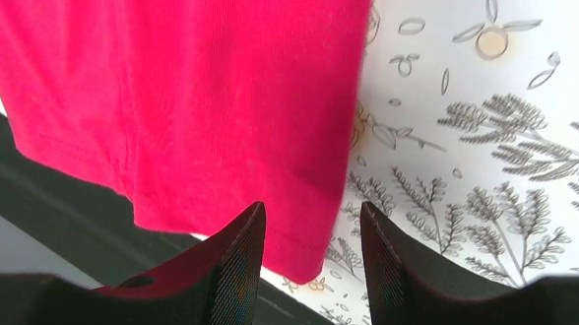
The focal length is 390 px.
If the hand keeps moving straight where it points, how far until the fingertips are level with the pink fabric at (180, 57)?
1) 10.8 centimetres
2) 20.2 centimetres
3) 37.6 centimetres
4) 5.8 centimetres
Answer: 4) 5.8 centimetres
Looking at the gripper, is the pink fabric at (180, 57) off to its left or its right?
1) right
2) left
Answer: 2) left
